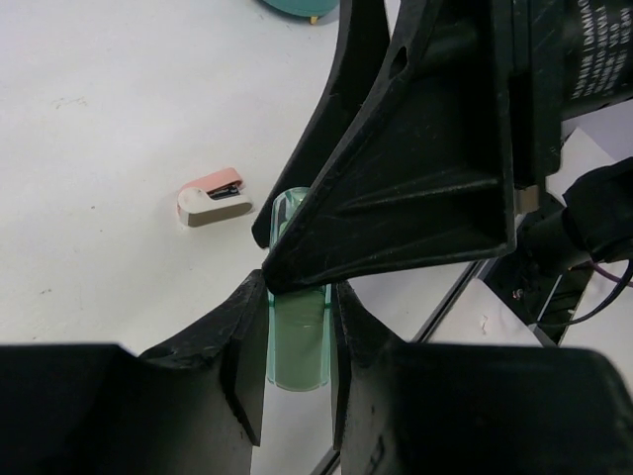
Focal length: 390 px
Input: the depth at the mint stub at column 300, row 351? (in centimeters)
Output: 14.8 centimeters from the camera.
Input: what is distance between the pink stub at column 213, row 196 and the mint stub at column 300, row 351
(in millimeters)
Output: Roughly 229 millimeters.
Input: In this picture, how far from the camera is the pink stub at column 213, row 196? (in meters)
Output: Close to 0.344 meters.
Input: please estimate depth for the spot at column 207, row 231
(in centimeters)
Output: Its depth is about 34.9 centimeters.
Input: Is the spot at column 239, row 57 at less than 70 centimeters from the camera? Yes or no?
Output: yes
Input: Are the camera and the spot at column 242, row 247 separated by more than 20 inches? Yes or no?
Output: no
